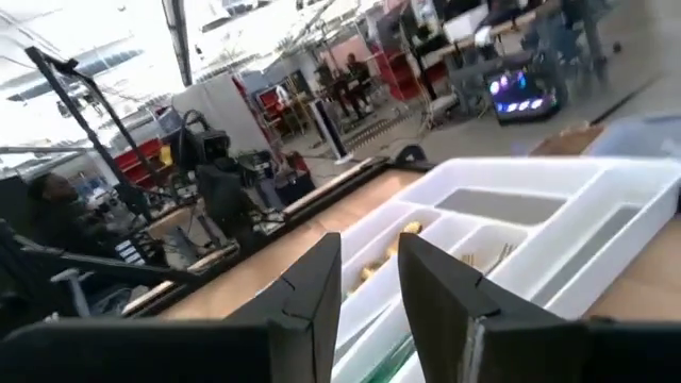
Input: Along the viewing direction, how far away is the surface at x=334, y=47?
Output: The surface at x=334, y=47 is at a depth of 530.4 cm.
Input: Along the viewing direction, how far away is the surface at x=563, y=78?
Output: The surface at x=563, y=78 is at a depth of 296.5 cm.
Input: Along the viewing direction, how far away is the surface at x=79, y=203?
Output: The surface at x=79, y=203 is at a depth of 189.4 cm.
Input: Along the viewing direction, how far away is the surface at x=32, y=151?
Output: The surface at x=32, y=151 is at a depth of 396.5 cm.
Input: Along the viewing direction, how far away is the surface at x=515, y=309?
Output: The surface at x=515, y=309 is at a depth of 6.0 cm.
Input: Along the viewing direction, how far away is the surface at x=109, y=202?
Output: The surface at x=109, y=202 is at a depth of 218.1 cm.
